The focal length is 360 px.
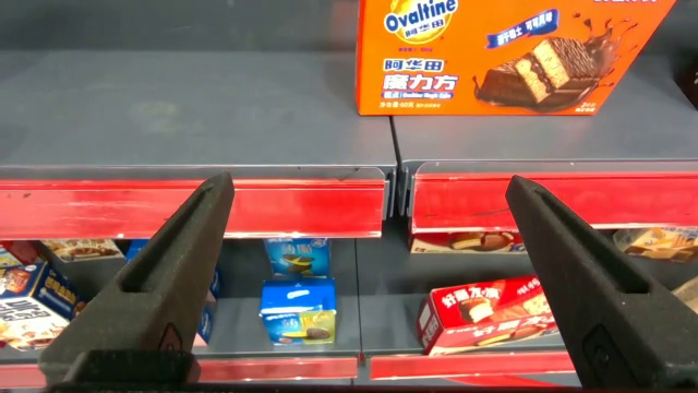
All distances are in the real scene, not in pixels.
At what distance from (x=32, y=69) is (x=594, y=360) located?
386 millimetres

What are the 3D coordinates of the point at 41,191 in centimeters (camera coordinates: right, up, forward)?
(-18.4, 0.2, 21.1)

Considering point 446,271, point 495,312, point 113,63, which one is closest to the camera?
point 113,63

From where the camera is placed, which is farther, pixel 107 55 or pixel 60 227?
pixel 107 55

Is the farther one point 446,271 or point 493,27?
point 446,271

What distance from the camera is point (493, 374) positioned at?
0.55 m

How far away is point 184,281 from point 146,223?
0.17 m

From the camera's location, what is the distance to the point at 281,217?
0.23 metres

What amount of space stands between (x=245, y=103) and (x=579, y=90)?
9.20 inches

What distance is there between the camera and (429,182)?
22.1 cm

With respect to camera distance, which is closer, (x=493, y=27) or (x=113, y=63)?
(x=493, y=27)

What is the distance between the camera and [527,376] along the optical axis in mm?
551

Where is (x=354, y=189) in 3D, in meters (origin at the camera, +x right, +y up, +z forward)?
(0.005, 0.003, 0.221)

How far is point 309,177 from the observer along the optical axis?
223mm

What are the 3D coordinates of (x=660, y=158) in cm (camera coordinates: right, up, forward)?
(20.4, 2.3, 22.7)

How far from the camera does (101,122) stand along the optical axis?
0.24 meters

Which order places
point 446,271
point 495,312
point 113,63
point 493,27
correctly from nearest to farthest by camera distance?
1. point 493,27
2. point 113,63
3. point 495,312
4. point 446,271

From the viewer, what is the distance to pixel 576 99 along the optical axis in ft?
0.80

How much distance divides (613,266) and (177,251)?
104mm

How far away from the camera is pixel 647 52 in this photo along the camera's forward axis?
12.25 inches

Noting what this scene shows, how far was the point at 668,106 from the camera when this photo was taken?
0.866 ft

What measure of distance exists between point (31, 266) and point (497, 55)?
58.8cm

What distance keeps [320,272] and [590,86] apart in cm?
46.2
